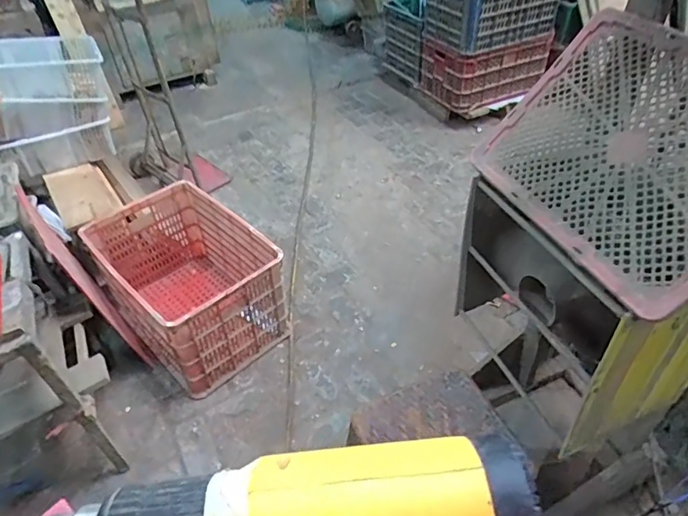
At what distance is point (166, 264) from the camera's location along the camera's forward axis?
2062 mm

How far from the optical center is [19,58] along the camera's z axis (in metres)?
2.07

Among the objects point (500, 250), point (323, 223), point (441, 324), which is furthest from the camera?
point (323, 223)

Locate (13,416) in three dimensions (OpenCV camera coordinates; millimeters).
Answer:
(-800, 384, 1216)

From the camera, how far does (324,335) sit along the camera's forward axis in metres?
1.83

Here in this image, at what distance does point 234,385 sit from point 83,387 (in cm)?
52.0

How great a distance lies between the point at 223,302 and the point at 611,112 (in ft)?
3.73

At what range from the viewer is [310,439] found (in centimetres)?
155.2

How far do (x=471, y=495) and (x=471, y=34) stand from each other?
273.7 cm

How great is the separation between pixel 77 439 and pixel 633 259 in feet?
5.19

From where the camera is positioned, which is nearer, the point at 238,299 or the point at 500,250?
the point at 500,250

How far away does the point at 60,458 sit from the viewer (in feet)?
4.97

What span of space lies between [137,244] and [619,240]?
1698mm

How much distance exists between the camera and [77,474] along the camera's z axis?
1515 millimetres

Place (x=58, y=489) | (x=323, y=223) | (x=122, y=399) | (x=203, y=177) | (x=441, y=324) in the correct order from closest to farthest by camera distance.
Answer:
(x=58, y=489), (x=122, y=399), (x=441, y=324), (x=323, y=223), (x=203, y=177)

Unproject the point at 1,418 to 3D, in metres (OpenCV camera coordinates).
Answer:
(-0.836, 0.392, 1.223)

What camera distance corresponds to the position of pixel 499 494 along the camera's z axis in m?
0.24

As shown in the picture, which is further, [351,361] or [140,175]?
[140,175]

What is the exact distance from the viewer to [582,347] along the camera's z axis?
1215 mm

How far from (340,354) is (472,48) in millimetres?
1823

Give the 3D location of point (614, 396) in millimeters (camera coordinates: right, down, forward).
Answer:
(486, 249, 900)

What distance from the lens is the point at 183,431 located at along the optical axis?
1573 mm

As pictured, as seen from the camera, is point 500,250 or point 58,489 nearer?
point 500,250
